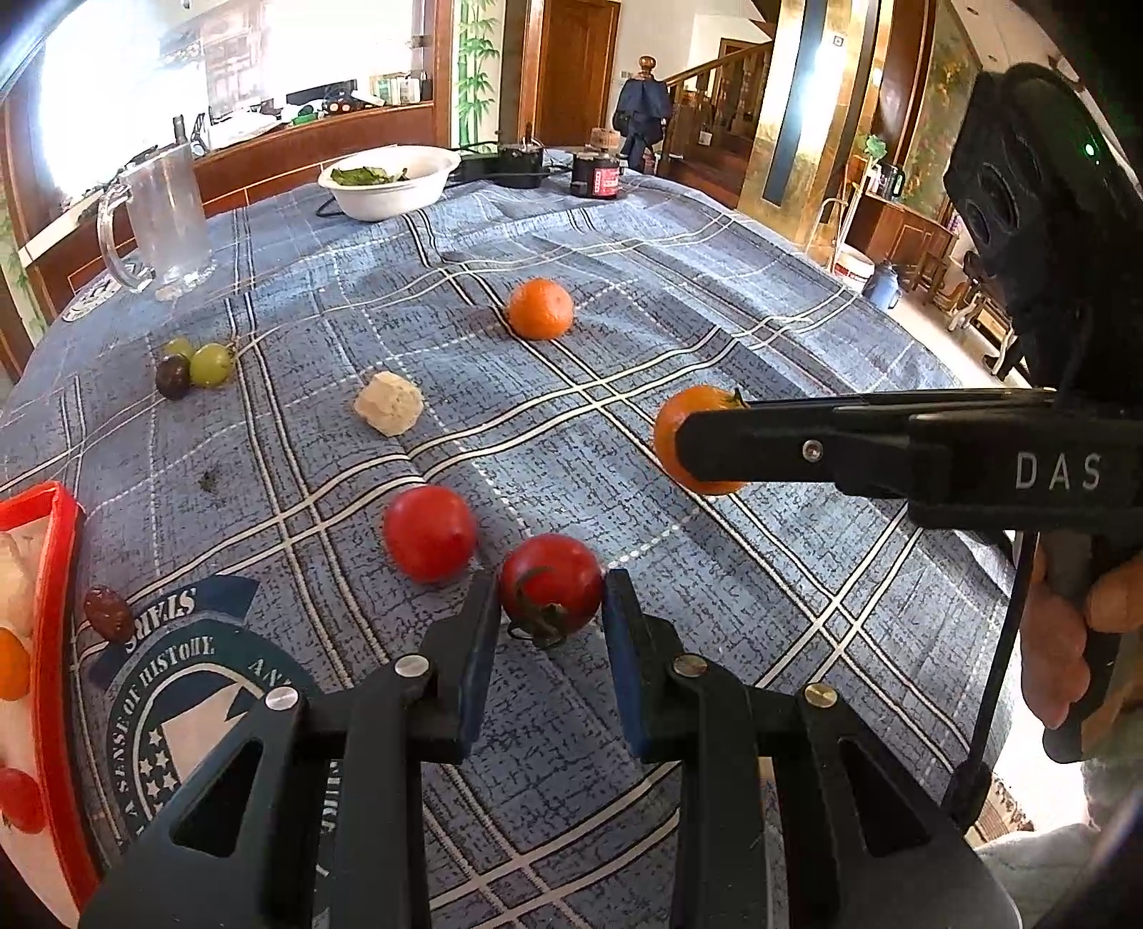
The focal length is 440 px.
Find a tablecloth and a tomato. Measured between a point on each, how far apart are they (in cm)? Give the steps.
Tablecloth: at (714, 301), depth: about 29.9 cm
Tomato: at (549, 584), depth: about 10.9 cm
Gap across the image: about 19.9 cm
Depth gap = 29.9 - 10.9 = 19.0 cm
Distance = sqrt(gap across the image^2 + depth gap^2) = sqrt(19.9^2 + 19.0^2) = 27.5 cm
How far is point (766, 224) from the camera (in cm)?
180.6
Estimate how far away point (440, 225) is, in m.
0.327
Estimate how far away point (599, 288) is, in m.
0.276
